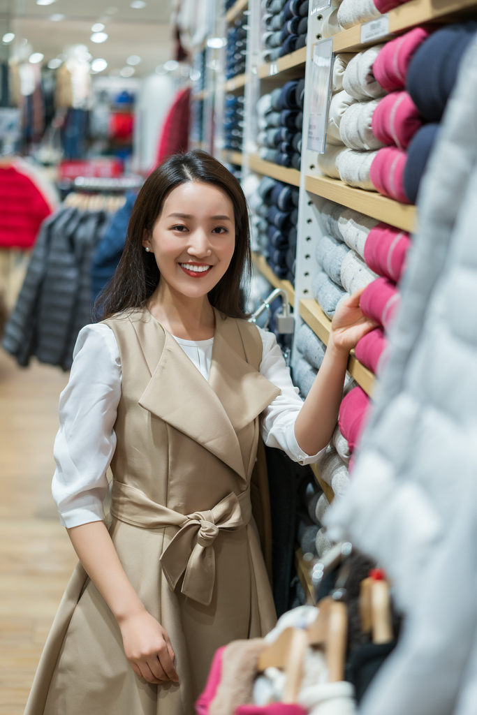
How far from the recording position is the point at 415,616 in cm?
53

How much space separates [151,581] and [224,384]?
17.3 inches

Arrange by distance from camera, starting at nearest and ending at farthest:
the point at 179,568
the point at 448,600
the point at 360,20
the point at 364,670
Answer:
the point at 448,600
the point at 364,670
the point at 360,20
the point at 179,568

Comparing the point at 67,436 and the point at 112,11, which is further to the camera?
the point at 112,11

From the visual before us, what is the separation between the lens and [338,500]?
1209 mm

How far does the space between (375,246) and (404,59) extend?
0.88 feet

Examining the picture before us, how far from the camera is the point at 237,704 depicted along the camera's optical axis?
77cm

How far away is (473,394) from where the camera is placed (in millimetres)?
541

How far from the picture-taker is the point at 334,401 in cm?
130

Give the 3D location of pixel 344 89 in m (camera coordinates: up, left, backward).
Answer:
(0.50, -0.20, -1.26)

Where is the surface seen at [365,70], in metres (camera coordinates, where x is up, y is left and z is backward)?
(0.46, -0.20, -1.09)

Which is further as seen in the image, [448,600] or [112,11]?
[112,11]

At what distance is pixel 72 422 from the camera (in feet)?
4.65

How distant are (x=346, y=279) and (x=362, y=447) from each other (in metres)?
0.68

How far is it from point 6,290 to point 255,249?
334 centimetres

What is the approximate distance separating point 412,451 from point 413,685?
0.19 m

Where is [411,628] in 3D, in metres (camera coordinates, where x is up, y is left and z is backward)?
(-0.21, -0.14, -0.54)

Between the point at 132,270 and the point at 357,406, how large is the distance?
0.68m

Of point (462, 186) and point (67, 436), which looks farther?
point (67, 436)

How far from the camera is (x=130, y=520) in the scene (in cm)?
146

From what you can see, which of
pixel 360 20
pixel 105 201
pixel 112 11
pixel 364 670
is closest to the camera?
pixel 364 670

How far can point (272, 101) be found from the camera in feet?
6.81

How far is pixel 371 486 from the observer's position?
0.62 metres
